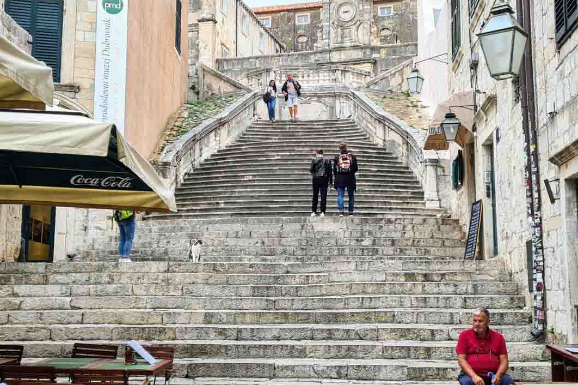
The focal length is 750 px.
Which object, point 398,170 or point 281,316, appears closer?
point 281,316

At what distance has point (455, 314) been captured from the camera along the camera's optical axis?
9660 millimetres

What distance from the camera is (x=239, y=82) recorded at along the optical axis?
33369 millimetres

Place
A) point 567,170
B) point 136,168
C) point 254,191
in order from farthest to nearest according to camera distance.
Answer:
point 254,191
point 567,170
point 136,168

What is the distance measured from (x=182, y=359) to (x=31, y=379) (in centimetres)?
256

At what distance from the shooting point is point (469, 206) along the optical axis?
14032mm

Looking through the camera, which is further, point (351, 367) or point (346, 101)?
point (346, 101)

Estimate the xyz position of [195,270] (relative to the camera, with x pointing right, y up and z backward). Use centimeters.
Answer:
(-147, -123, -1178)

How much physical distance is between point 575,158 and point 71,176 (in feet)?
17.2

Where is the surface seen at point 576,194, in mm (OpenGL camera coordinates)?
(3199, -27, -8316)

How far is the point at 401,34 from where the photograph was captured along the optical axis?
5965 cm

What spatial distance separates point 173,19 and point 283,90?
453 cm

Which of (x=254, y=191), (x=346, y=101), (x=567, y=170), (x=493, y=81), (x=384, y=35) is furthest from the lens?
(x=384, y=35)

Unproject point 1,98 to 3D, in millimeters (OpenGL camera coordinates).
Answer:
(-1685, 550, -4384)

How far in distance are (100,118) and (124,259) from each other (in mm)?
5801

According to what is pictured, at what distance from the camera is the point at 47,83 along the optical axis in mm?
4541

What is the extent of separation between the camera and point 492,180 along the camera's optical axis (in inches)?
490

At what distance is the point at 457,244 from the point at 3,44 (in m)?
10.8

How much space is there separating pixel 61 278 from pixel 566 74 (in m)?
7.90

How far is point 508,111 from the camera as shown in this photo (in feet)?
35.5

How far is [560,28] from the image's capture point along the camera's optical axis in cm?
845

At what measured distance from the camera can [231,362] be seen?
28.3 feet

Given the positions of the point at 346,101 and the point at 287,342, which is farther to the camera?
the point at 346,101
